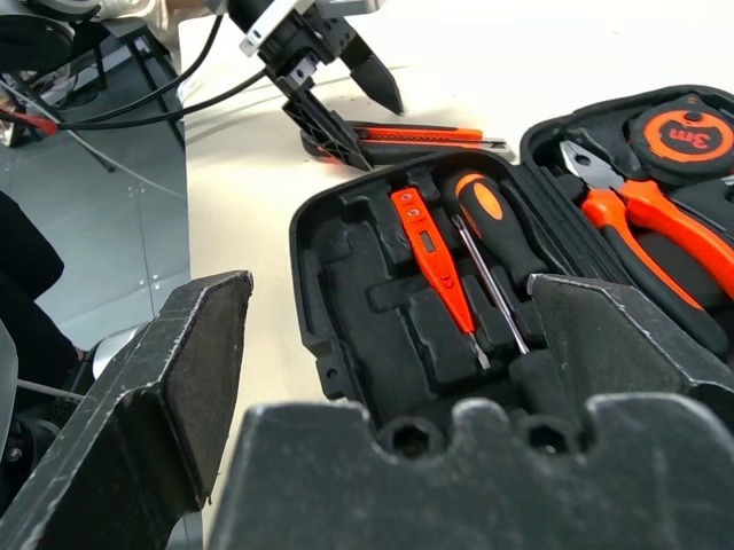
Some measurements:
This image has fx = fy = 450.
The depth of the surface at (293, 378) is 23.9 cm.
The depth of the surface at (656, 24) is 38.4 cm.
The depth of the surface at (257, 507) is 4.1 cm.
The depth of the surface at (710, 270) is 21.6 cm.
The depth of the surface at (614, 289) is 7.5 cm.
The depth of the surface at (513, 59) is 38.6 cm.
